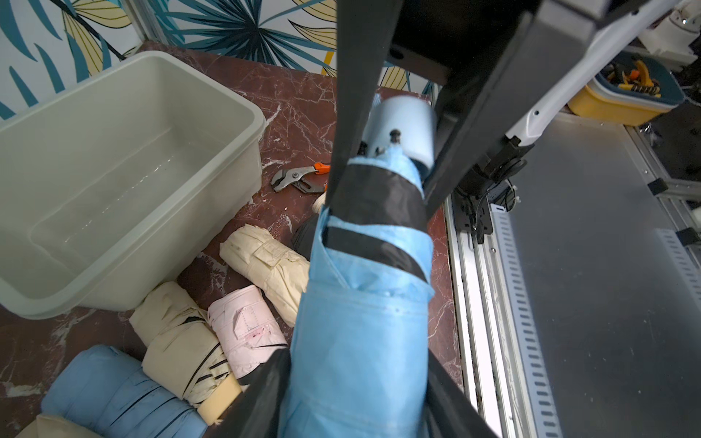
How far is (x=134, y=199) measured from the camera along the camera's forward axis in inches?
15.72

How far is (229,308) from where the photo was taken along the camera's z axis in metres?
0.30

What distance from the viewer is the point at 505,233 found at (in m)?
0.47

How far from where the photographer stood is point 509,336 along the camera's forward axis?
38.7cm

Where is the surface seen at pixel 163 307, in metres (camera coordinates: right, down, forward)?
(-0.227, 0.102, 0.299)

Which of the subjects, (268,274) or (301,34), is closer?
(268,274)

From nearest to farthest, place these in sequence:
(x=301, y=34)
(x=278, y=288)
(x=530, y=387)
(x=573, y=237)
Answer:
(x=278, y=288) → (x=530, y=387) → (x=573, y=237) → (x=301, y=34)

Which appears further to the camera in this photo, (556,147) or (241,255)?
(556,147)

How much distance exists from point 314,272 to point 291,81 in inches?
24.45

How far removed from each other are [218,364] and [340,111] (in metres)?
0.32

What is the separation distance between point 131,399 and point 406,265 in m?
0.36

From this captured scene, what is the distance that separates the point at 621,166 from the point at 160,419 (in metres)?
0.99

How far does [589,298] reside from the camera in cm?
43.3

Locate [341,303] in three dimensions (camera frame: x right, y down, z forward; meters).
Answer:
(-0.002, 0.023, 0.071)

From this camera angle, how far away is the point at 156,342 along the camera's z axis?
0.942 ft

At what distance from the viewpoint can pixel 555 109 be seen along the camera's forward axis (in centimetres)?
31.8

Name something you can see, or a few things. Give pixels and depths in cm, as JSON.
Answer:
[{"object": "blue umbrella", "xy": [360, 322], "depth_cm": 6.8}, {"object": "storage box", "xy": [261, 125], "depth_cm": 32.1}, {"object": "pale handle cap", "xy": [405, 129], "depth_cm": 8.6}]

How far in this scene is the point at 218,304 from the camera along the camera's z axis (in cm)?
30.4
